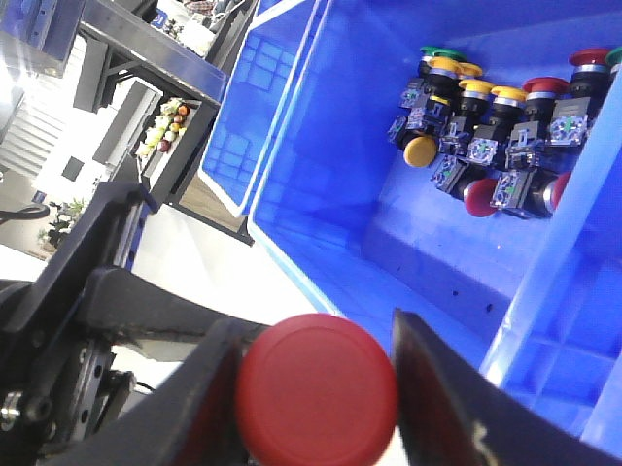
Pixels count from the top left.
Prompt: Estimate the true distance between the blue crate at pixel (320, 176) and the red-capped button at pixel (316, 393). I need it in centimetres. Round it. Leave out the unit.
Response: 51

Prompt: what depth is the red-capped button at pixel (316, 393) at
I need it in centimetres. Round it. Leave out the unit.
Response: 10

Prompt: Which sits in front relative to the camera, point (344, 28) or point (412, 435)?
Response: point (412, 435)

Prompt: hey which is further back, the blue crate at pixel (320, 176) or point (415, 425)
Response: blue crate at pixel (320, 176)

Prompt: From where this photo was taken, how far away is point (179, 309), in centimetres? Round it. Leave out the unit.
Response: 16

